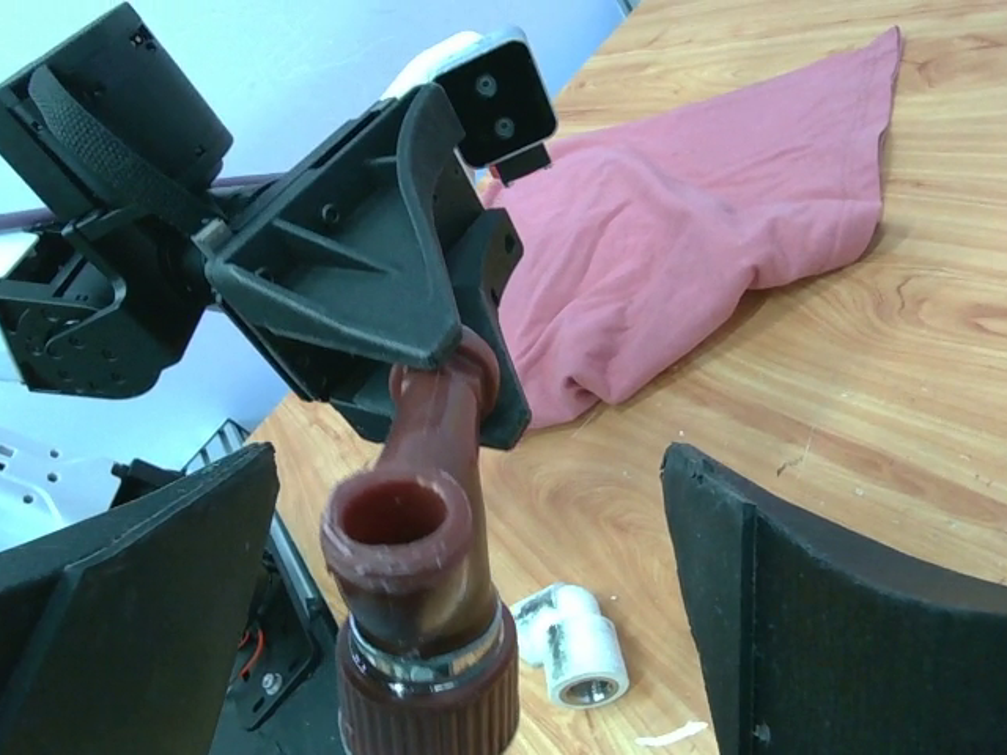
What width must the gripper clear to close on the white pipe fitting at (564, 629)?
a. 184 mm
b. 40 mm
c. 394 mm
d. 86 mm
b. 40 mm
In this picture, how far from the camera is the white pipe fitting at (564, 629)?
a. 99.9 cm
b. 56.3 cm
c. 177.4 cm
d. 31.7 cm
d. 31.7 cm
